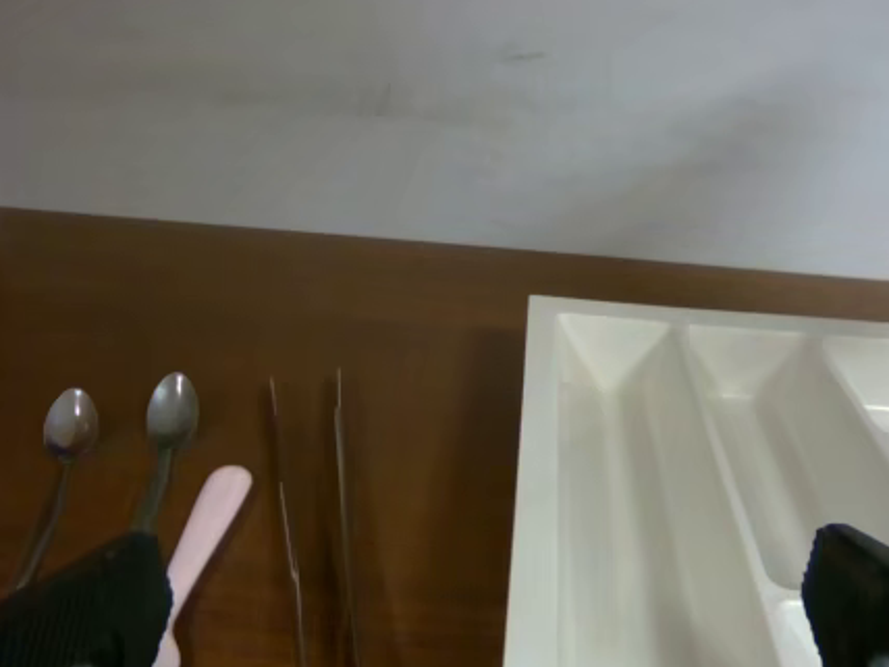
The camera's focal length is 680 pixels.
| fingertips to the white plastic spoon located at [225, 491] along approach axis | 19.2 cm |
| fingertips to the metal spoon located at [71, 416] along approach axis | 23.2 cm |
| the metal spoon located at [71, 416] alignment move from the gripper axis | left by 22.8 cm / down by 13.1 cm |
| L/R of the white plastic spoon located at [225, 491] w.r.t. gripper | left |
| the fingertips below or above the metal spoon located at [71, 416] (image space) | below |
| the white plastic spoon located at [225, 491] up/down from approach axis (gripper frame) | down by 14.8 cm |
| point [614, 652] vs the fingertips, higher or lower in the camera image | lower |
